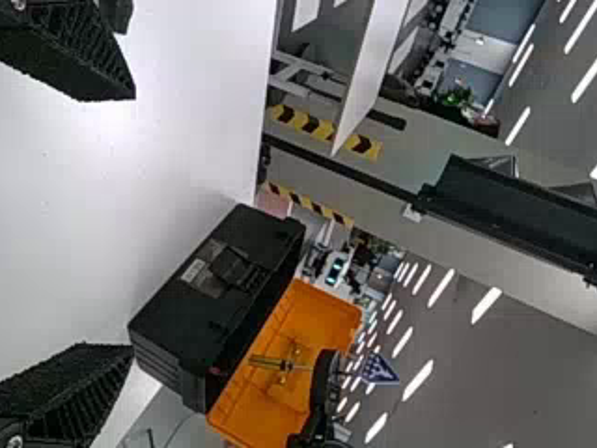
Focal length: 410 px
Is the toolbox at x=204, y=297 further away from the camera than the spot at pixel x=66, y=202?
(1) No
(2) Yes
2
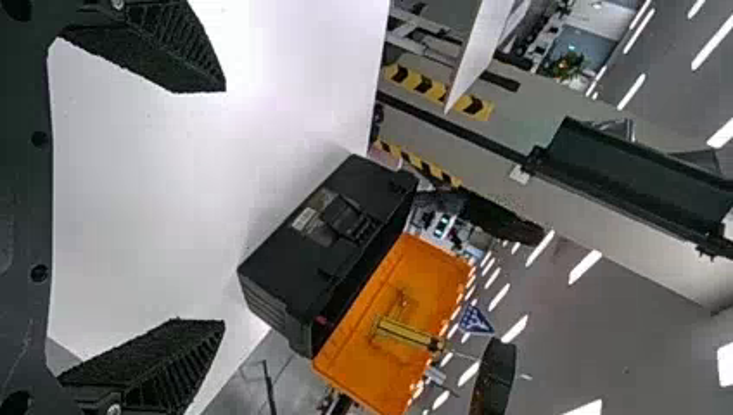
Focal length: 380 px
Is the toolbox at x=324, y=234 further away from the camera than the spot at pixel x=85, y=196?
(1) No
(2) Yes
2
